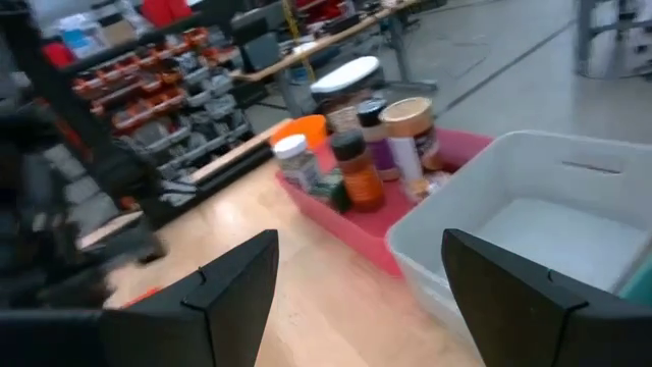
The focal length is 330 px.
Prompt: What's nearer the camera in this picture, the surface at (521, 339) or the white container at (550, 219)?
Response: the surface at (521, 339)

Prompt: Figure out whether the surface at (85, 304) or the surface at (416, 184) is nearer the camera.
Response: the surface at (85, 304)

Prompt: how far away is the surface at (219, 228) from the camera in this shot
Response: 21.7 inches

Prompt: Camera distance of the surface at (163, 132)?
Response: 82.3 inches

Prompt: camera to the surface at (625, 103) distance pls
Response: 71.0 inches

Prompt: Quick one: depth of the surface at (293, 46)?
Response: 94.1 inches

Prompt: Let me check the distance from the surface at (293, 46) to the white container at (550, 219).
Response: 93.1 inches

